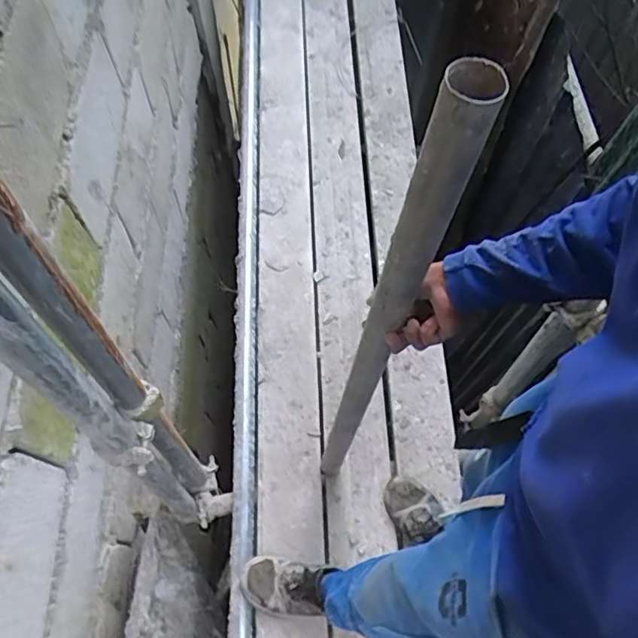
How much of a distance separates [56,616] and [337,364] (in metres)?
0.81

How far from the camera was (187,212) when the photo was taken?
6.448 feet

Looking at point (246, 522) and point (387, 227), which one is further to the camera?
point (387, 227)

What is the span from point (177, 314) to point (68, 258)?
33.93 inches

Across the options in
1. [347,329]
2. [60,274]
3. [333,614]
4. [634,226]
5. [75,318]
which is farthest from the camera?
[347,329]

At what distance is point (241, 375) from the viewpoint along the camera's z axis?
1447mm

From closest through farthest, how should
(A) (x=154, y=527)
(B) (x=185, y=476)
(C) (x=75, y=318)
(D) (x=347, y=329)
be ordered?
1. (C) (x=75, y=318)
2. (A) (x=154, y=527)
3. (B) (x=185, y=476)
4. (D) (x=347, y=329)

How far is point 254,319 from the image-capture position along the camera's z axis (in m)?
1.51

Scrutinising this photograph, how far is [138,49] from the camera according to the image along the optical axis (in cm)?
141.2

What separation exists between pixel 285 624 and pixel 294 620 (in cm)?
2.0

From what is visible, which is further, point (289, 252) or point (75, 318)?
point (289, 252)

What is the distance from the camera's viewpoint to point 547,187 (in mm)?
1694

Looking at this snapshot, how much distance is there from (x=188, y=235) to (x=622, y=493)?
5.968 ft

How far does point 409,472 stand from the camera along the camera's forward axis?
4.382 ft

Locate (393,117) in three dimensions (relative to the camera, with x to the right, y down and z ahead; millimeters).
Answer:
(236, -633, 1814)

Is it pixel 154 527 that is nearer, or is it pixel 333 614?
pixel 333 614

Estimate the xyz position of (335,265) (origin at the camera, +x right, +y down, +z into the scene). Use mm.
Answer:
(44, -146, 1586)

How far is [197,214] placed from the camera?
6.847 feet

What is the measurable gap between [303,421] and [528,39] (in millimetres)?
1334

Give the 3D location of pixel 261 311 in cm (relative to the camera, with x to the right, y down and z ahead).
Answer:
(-15.0, -1.9, 150.1)

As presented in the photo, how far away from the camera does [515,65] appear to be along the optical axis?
1.81 meters

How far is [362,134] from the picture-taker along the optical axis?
1.77 m

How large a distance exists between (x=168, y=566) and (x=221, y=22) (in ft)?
7.01
